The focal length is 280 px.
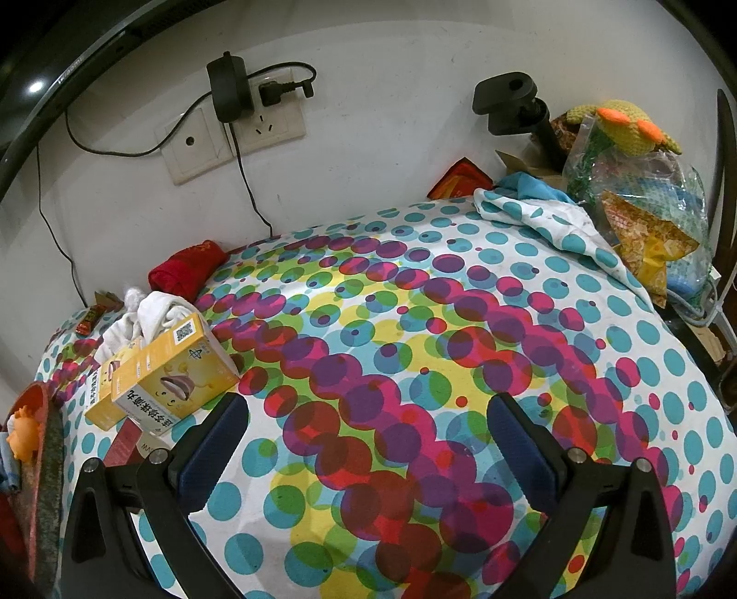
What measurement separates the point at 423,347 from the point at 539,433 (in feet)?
0.355

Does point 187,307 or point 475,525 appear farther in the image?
point 187,307

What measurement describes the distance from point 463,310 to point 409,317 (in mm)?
40

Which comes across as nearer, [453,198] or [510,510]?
[510,510]

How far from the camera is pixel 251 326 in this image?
0.224 m

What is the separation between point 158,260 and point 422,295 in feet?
1.174

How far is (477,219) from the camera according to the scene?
0.288 meters

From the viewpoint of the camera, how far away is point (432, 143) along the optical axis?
295 millimetres

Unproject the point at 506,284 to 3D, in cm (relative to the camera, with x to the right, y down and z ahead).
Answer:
(11.0, -2.2, 20.5)

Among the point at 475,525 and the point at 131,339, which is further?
the point at 131,339

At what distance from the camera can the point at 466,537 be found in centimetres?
9.1

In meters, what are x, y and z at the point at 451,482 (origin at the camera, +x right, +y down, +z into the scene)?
(0.040, 0.080, 0.114)

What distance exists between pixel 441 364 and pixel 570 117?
392mm

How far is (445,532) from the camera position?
0.095 m

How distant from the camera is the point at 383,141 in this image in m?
0.286

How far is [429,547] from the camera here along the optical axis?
0.092m

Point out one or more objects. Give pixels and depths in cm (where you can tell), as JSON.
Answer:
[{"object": "polka-dot tablecloth", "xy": [414, 368], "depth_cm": 16.7}, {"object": "red cloth", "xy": [189, 272], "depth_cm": 26.0}, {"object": "charger", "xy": [230, 92], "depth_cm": 17.8}, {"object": "knitted toy", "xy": [626, 124]}]

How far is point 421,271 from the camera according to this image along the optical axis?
0.775 feet
